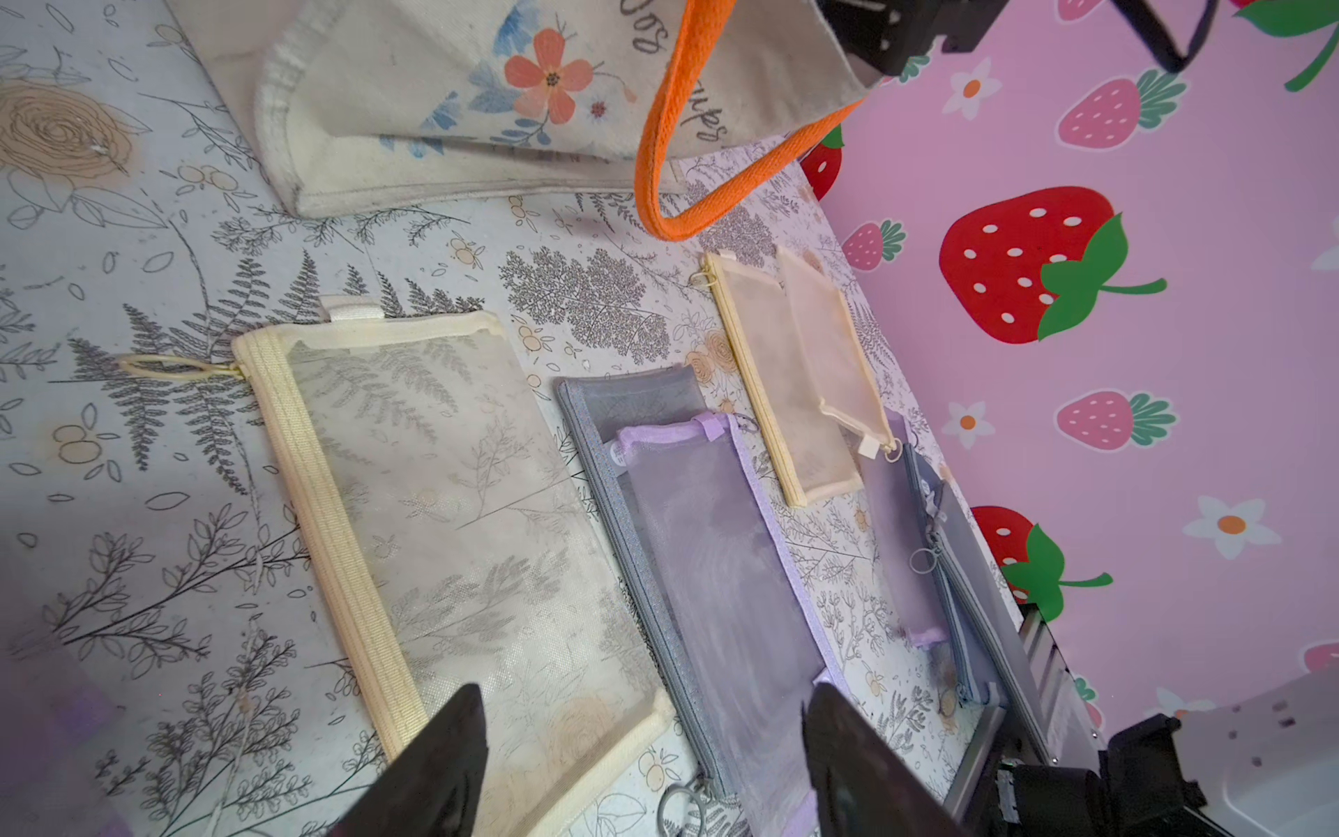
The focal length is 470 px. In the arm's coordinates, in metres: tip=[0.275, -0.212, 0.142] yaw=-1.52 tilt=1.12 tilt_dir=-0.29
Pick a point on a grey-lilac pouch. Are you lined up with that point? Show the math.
Grey-lilac pouch: at (710, 565)
Spot straight below the gripper: (462, 719)
Offset right in the image ≈ 0.134 m
Offset up in the image ≈ 0.080 m
Image right, in the arm's axes = (cos(yaw), sin(yaw)) = (cos(-1.52), sin(-1.52)) = (0.051, -0.999)
Image up, in the arm's axes = (-sin(yaw), cos(yaw)) = (0.999, 0.051)
Move = offset right × image right + offset up × image up = 0.134 × (0.051, -0.999) + 0.080 × (0.999, 0.051) = (0.087, -0.130) m
New position = tip + move = (0.275, -0.212) + (0.087, -0.130) = (0.362, -0.342) m
Distance to move = √(0.087² + (-0.130)²) = 0.156 m
Lined up (within 0.02 m)? 0.156 ≥ 0.02, so no
